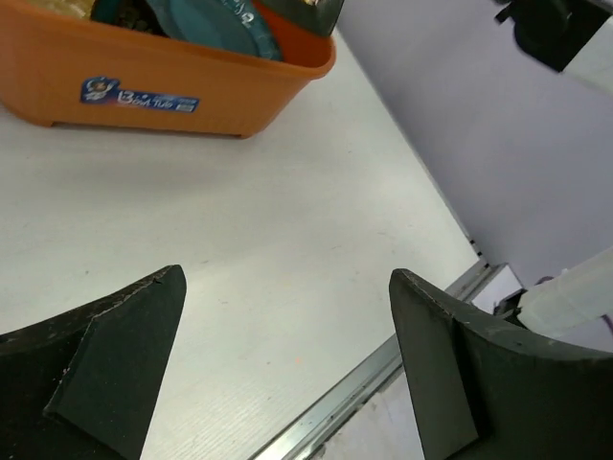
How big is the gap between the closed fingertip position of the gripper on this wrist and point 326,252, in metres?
0.404

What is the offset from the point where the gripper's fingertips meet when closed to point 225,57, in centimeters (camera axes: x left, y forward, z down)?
(6.7, 21.7, -19.0)

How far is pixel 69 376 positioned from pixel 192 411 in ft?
1.105

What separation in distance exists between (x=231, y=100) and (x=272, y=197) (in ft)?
0.494

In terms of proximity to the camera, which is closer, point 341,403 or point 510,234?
point 341,403

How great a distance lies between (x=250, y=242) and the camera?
0.488 metres

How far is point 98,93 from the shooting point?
1.196 ft

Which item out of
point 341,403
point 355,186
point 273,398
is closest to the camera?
point 273,398

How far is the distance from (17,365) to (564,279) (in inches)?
21.71

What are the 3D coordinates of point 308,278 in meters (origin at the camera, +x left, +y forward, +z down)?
(-0.013, 0.516, 0.061)

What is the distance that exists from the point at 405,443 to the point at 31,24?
0.588 metres

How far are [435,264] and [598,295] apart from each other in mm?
269

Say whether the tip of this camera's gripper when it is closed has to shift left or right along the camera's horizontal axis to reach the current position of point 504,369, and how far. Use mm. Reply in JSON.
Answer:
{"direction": "right", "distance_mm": 42}

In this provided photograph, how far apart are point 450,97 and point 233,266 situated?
596 mm

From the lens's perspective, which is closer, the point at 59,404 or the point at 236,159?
the point at 59,404

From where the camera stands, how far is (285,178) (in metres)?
0.568

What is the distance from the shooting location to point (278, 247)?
1.670 ft

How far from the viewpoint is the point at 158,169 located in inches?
18.10

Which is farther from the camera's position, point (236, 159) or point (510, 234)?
point (510, 234)

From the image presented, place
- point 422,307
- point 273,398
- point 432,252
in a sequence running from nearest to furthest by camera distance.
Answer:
point 422,307 → point 273,398 → point 432,252

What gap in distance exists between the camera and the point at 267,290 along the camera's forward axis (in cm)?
47.4

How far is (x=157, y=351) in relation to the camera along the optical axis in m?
0.123

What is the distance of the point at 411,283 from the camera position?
0.404ft

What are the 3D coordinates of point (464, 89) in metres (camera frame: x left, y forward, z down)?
(-0.331, 0.750, -0.289)

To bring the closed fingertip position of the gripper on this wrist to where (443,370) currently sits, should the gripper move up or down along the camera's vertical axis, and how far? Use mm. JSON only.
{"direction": "down", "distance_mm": 18}

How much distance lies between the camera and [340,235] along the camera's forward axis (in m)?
0.581

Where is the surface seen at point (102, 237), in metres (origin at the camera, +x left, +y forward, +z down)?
(0.207, 0.393, 0.004)
